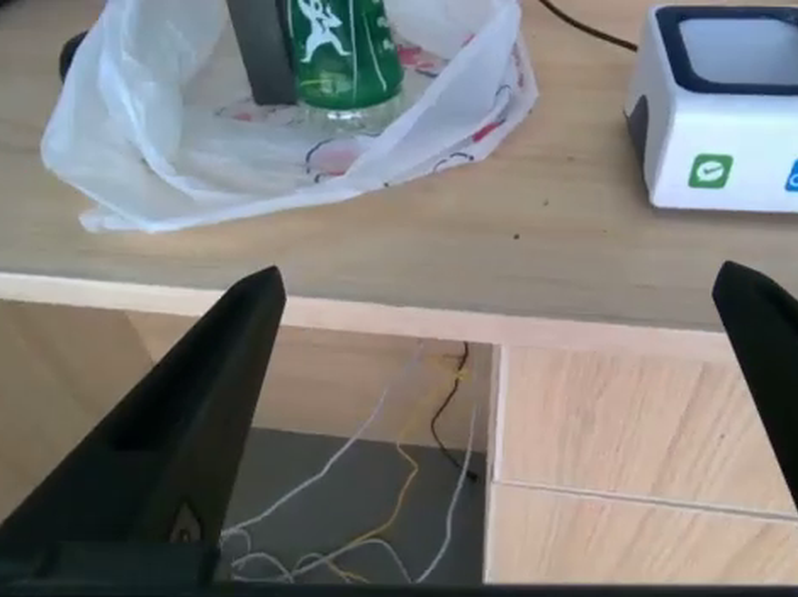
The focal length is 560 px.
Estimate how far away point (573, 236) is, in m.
0.27
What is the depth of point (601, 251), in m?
0.26
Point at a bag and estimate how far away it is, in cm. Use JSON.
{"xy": [187, 158], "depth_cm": 28.6}
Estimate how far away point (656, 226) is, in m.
0.27
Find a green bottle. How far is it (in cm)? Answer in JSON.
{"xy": [350, 73], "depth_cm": 27.8}
